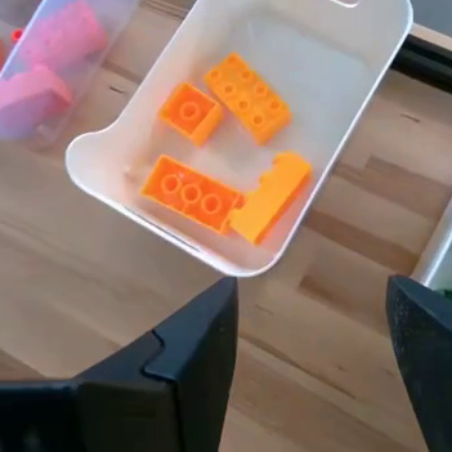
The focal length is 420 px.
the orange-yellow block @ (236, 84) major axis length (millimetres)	66
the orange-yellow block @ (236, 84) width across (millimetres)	31
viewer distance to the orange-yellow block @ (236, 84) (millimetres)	303
